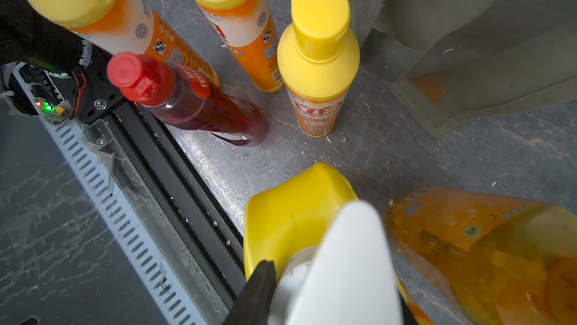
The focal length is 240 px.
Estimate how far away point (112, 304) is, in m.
0.308
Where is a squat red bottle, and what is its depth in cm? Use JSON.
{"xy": [192, 98], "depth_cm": 17.7}
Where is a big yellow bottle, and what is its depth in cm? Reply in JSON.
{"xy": [290, 215], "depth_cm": 12.1}
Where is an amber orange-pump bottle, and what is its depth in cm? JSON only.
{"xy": [497, 255], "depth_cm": 15.0}
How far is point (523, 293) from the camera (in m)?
0.138
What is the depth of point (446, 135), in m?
0.345
